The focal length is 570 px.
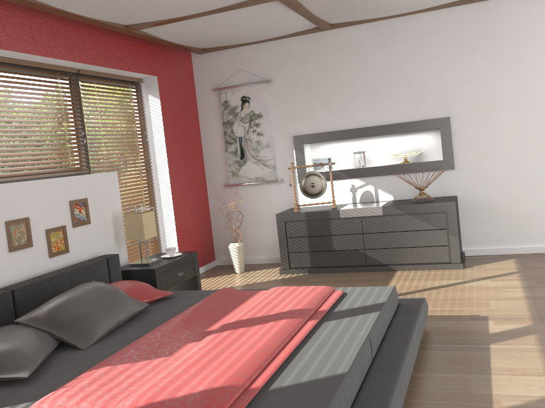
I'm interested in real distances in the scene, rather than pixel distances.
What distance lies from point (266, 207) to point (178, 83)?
1644 millimetres

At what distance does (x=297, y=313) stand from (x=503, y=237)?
3.26m

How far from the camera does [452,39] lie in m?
5.38

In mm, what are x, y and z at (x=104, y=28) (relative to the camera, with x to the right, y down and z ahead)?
(-1455, -1521, 4857)

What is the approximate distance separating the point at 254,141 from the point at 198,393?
4.33 meters

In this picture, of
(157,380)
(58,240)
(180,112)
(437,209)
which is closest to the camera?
(157,380)

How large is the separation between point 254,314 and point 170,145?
10.3 feet

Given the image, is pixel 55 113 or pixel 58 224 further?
pixel 55 113

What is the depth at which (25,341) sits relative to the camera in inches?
108

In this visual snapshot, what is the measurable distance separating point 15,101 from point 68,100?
0.58 m

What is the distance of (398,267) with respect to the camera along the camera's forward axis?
17.2 feet

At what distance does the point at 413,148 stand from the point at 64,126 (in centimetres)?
342

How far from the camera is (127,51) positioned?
5.15 metres

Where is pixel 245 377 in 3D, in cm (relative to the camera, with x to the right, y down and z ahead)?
(-10, 67, 219)

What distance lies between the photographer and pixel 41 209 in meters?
3.88

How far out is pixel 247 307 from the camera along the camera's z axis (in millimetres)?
3184

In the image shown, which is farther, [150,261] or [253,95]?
[253,95]

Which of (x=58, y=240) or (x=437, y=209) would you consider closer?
(x=58, y=240)

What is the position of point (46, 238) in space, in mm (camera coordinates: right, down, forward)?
(-1566, 238, 3906)

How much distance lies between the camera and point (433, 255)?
5.14m

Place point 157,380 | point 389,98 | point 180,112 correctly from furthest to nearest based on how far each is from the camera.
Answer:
1. point 180,112
2. point 389,98
3. point 157,380

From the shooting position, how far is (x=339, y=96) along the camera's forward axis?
5.82m

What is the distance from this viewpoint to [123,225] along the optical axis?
15.6 ft
